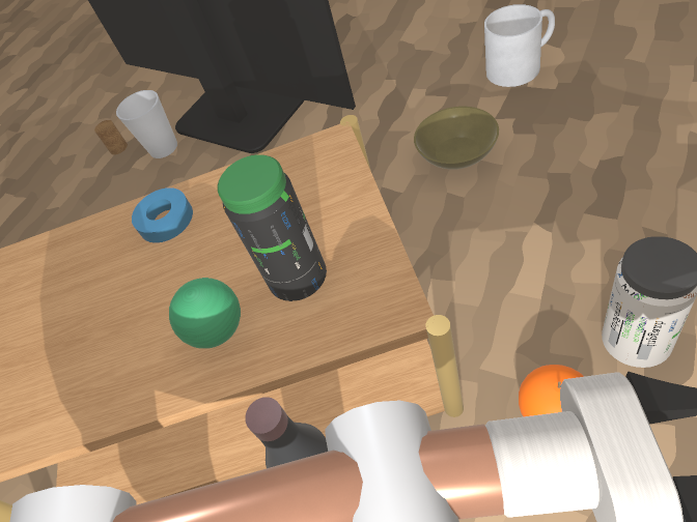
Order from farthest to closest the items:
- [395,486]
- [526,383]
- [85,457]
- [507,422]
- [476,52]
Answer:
[476,52] → [85,457] → [526,383] → [507,422] → [395,486]

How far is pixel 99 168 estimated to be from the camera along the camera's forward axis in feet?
3.572

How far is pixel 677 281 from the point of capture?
0.540 metres

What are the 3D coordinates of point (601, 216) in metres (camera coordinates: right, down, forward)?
(0.325, -0.057, 0.779)

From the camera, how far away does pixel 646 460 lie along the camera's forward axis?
36.0 cm

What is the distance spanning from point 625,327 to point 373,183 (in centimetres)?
29.4

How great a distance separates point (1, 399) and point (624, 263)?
0.627 meters

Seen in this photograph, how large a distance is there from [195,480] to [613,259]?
1.852 feet

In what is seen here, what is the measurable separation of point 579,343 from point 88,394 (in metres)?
0.532

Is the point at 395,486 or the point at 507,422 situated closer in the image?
the point at 395,486

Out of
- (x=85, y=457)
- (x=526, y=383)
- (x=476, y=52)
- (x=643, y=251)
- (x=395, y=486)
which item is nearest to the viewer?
(x=395, y=486)

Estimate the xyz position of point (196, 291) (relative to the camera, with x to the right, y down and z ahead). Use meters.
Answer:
(-0.137, 0.027, 0.519)

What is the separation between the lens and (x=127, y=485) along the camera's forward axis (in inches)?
26.58

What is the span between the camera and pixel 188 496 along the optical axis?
0.359 meters

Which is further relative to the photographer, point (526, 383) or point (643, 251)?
point (526, 383)

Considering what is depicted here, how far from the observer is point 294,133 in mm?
1020

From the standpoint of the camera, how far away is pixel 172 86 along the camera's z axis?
120.1 cm

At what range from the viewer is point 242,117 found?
1.058 m

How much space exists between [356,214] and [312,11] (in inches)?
13.38

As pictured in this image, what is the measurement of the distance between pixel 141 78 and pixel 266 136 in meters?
0.425

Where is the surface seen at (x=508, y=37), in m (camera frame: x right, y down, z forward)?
(0.240, -0.336, 0.897)

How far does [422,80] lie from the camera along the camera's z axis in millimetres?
1028

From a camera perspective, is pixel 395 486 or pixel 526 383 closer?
pixel 395 486
